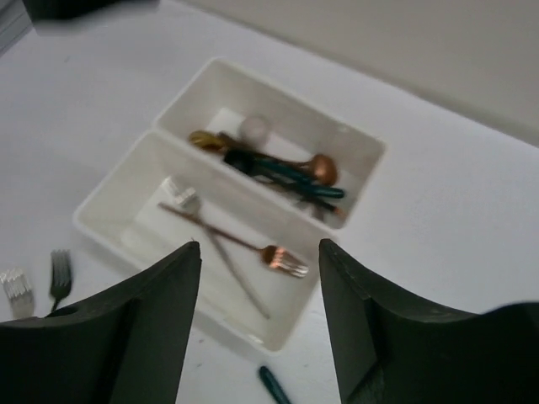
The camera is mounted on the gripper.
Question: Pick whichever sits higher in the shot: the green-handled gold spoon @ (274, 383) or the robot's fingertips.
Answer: The robot's fingertips

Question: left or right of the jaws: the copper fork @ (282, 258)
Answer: Right

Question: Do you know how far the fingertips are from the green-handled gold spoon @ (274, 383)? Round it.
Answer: 29cm

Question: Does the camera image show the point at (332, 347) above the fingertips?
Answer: No

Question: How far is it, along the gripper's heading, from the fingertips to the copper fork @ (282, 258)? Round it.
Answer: 14cm

